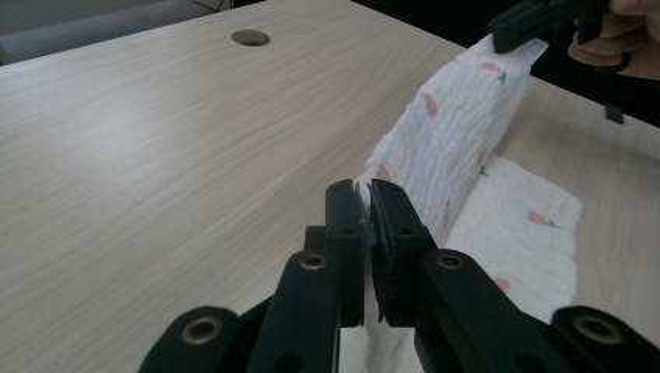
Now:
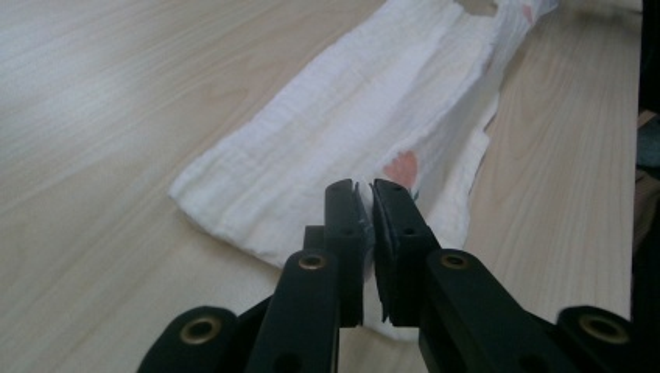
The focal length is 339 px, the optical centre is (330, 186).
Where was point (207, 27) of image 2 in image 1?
[302, 172]
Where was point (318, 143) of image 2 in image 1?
hidden
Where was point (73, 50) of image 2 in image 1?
[189, 196]
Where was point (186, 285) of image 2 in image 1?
out of view
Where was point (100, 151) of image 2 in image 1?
hidden
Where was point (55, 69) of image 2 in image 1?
[174, 217]
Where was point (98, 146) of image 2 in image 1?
hidden
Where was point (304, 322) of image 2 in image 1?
on the gripper
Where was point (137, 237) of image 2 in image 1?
out of view
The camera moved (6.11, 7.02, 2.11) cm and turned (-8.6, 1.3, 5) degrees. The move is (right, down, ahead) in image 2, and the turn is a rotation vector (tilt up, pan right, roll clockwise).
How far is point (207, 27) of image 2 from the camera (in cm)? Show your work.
In image 1: (302, 172)
Lens distortion: small
Corrected for the turn = (302, 172) rotated by (8.6, -1.3, -5) degrees = (290, 123)
Parallax in y = 123 − 27 = 96 px
Pixels from centre = 123 − 186 = -63 px
Depth = (focal length × move down − pixels from centre × move ahead) ÷ parallax = (339 × 7.02 − (-63) × 2.11) ÷ 96 = (2379.78 − (-132.93)) ÷ 96 = 2512.71 ÷ 96 = 26.2 cm
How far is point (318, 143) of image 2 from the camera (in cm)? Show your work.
In image 1: hidden, so can't triangulate
Estimated depth ≈ 19.0 cm
